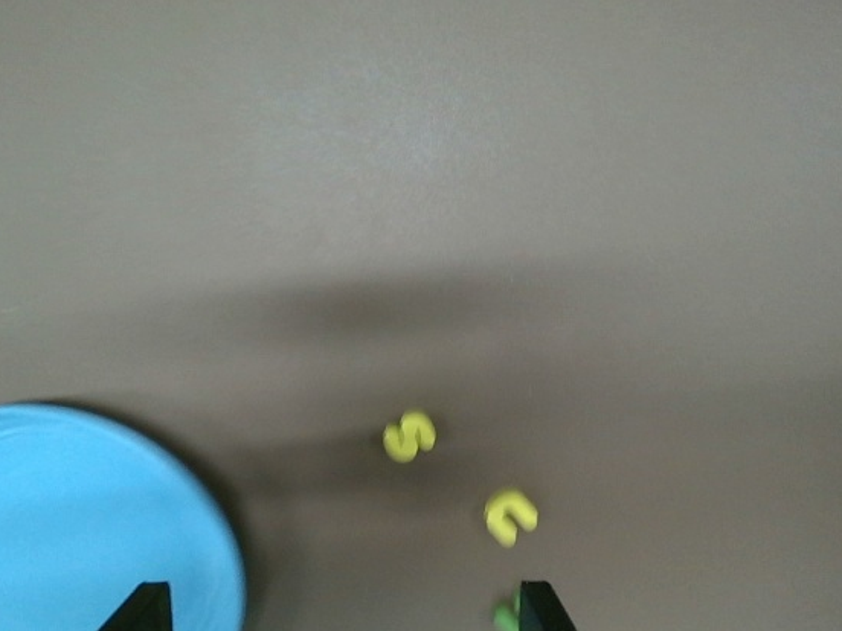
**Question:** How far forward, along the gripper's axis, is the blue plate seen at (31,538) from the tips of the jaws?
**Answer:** approx. 5.7 inches

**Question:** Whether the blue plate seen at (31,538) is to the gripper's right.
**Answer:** no

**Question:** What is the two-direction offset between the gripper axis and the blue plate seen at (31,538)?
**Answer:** left by 7.0 inches; down by 1.6 inches

